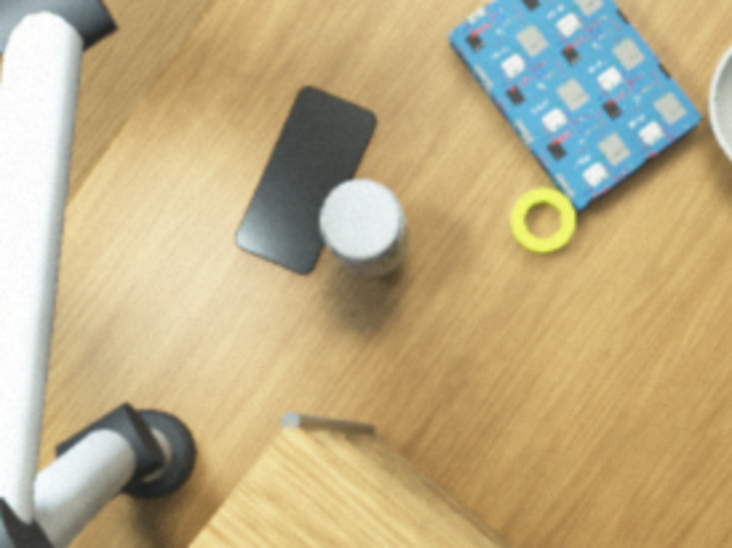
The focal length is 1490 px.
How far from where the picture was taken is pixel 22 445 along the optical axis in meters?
0.733

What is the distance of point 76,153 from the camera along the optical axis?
1.907 meters

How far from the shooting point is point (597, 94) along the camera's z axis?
1216mm

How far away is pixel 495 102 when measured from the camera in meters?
1.239

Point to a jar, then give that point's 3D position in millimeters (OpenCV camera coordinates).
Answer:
(364, 228), at (-1, -34, 1135)

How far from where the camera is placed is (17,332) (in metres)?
0.761

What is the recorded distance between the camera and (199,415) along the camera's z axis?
4.077 ft

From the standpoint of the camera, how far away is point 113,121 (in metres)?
1.908

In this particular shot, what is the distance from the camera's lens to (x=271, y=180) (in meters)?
1.251

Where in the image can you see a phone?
(303, 177)
